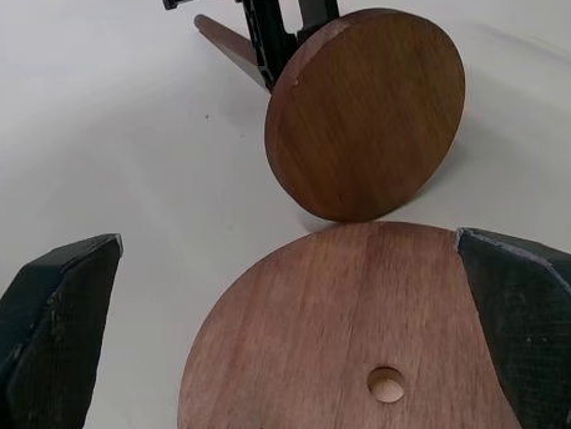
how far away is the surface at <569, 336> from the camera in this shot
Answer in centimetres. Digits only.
7.2

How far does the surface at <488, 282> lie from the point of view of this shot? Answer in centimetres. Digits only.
9.4

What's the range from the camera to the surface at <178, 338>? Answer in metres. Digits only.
0.195

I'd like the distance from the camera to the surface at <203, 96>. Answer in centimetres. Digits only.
31.5

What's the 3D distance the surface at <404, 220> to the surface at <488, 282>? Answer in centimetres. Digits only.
12.9

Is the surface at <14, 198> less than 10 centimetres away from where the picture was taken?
no

